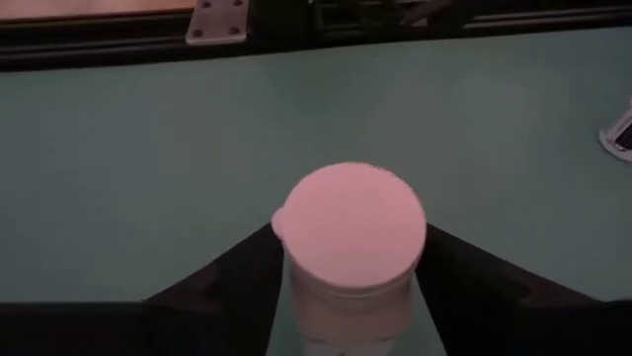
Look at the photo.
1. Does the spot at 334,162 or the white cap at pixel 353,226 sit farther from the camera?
The spot at 334,162 is the farther one.
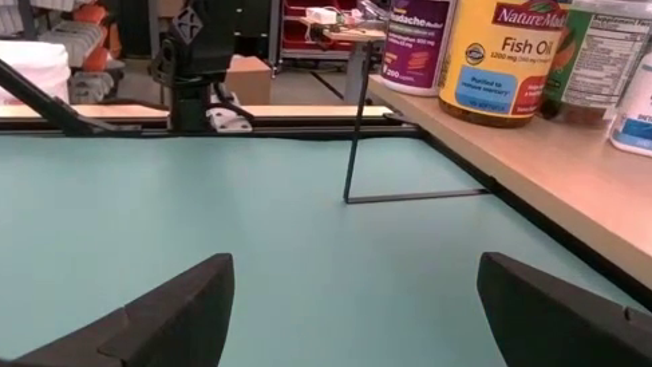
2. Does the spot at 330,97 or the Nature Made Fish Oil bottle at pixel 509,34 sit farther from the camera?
The spot at 330,97 is the farther one.
